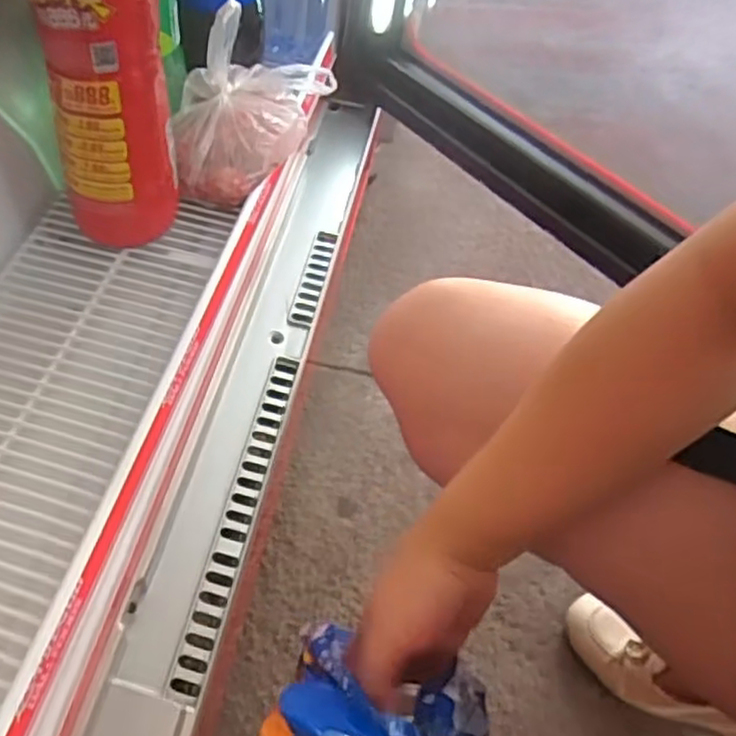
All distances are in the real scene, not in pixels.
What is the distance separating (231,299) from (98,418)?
156 millimetres

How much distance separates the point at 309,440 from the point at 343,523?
4.04 inches

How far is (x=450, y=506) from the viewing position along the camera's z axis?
412mm

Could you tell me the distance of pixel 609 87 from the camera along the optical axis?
141.2 centimetres

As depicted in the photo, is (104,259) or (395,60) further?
(395,60)

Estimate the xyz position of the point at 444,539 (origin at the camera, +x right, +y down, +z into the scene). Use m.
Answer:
(0.040, 0.092, 0.414)

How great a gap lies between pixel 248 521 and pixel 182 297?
0.178 m

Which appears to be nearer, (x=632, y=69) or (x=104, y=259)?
(x=104, y=259)

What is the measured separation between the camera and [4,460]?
44.3cm

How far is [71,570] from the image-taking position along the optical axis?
0.408 metres

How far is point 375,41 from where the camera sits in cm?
80.8

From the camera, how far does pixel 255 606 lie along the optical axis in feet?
2.337

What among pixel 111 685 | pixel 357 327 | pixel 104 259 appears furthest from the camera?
pixel 357 327

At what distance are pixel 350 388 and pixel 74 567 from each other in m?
0.498

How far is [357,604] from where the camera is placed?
732 mm

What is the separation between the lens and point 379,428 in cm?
84.4

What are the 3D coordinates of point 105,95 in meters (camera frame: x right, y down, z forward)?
(-0.176, -0.183, 0.443)

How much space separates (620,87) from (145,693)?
137.7 cm

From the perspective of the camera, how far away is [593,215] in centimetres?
73.1

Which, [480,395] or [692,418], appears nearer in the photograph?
[692,418]

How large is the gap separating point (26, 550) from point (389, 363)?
0.264 m

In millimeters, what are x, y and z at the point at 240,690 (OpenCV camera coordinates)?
(-117, 287, 666)

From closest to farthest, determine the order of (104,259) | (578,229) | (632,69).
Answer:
(104,259) → (578,229) → (632,69)
